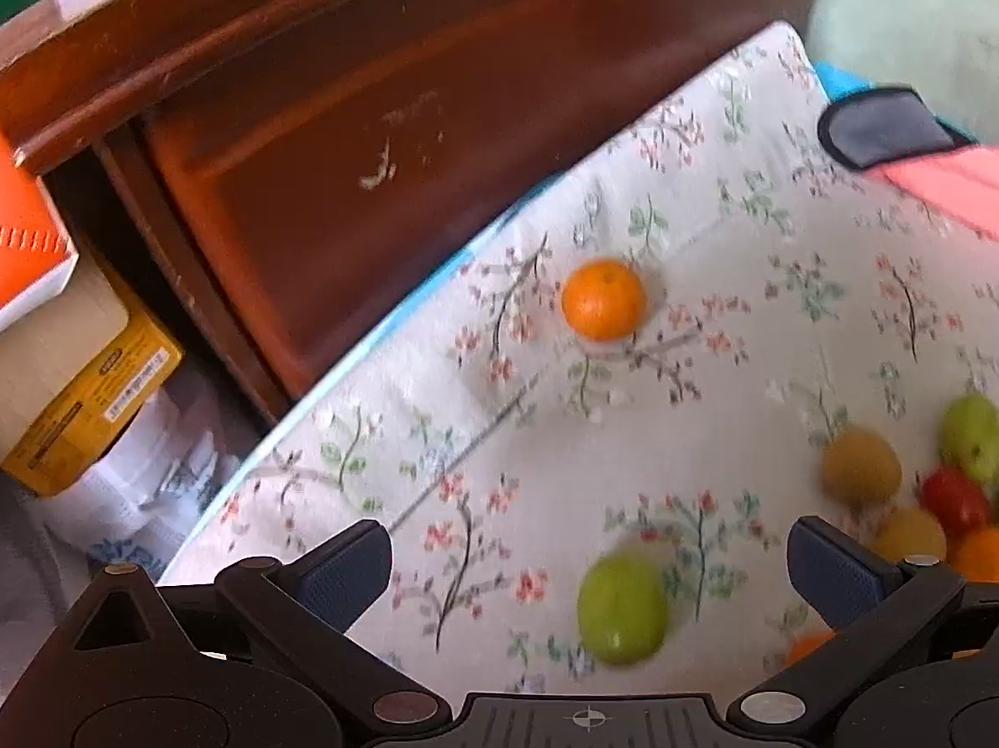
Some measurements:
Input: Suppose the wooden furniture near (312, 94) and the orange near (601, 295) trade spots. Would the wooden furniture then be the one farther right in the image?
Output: yes
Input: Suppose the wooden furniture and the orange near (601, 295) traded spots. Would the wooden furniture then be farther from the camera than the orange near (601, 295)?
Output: yes
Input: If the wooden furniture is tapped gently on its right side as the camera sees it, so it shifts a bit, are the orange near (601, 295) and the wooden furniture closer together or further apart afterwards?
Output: further apart
